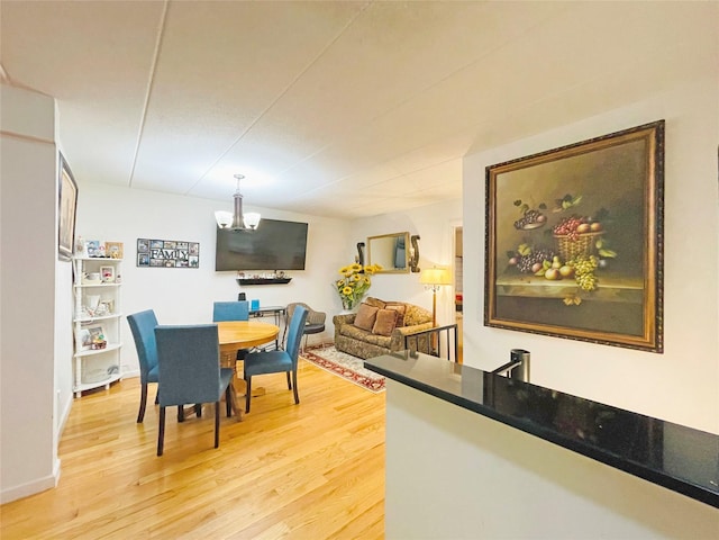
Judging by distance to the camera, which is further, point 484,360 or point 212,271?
point 212,271

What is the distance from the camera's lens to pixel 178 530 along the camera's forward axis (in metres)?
1.55

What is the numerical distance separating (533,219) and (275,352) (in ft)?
8.88

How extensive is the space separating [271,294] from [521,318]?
386 centimetres

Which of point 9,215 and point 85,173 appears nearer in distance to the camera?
point 9,215

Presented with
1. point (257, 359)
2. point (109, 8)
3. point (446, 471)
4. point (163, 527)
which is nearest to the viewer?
point (446, 471)

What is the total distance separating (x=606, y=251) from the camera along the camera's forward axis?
1890 millimetres

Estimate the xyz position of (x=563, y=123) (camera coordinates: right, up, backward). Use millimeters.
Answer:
(1386, 996, -2055)

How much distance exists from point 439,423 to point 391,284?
422cm

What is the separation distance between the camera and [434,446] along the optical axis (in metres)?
0.92

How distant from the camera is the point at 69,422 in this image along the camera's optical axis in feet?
8.48

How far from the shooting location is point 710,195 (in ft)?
5.14

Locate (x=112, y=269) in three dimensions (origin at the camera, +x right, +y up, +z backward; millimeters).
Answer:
(-2856, 7, -3502)

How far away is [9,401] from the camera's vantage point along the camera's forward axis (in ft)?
5.64

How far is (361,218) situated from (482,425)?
202 inches

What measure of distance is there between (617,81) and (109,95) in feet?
9.20

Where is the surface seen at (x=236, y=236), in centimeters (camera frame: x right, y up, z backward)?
(-183, 49, -449)

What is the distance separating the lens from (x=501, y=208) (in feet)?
7.95

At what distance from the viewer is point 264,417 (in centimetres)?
273

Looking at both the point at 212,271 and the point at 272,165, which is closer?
the point at 272,165

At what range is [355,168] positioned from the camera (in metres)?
2.93

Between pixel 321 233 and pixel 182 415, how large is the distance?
3.65 metres

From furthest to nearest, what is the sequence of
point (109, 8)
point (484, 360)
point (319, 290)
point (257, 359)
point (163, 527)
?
1. point (319, 290)
2. point (257, 359)
3. point (484, 360)
4. point (163, 527)
5. point (109, 8)
